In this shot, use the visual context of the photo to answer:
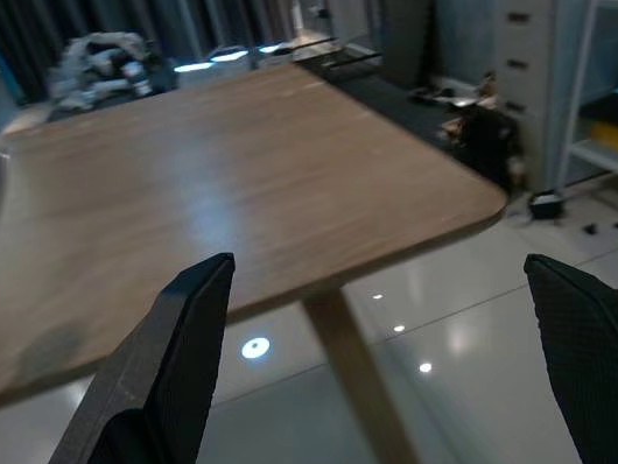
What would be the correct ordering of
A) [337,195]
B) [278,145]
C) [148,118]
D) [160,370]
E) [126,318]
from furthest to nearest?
[148,118], [278,145], [337,195], [126,318], [160,370]

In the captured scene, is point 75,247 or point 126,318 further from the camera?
point 75,247

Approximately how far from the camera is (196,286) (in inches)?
3.53

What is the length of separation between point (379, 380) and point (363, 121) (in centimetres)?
27.3

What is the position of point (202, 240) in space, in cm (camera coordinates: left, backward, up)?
(8.1, -37.4, -0.7)

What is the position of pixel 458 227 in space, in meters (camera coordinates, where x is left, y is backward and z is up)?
(-0.097, -0.310, 0.002)

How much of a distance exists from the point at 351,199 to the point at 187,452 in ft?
1.017

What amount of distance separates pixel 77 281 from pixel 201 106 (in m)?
0.442

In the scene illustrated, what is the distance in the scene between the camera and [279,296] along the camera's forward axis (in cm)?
29.9

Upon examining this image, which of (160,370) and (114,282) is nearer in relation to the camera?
(160,370)

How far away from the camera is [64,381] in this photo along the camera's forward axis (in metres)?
0.282

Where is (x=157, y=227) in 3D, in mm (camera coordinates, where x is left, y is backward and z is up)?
(126, -409, 3)

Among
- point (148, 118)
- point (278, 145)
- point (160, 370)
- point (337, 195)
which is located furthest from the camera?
point (148, 118)

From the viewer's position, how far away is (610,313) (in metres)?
0.080

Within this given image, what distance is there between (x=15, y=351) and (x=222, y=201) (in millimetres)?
187

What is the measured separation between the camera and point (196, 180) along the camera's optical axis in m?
0.481

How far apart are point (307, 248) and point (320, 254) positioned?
0.013 metres

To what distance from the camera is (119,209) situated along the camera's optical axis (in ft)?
1.502

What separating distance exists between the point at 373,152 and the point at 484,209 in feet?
0.494

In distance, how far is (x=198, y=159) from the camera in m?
0.529

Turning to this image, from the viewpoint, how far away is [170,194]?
46.4 centimetres

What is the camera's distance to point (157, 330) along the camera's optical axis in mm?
80

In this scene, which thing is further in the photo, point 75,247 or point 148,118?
point 148,118
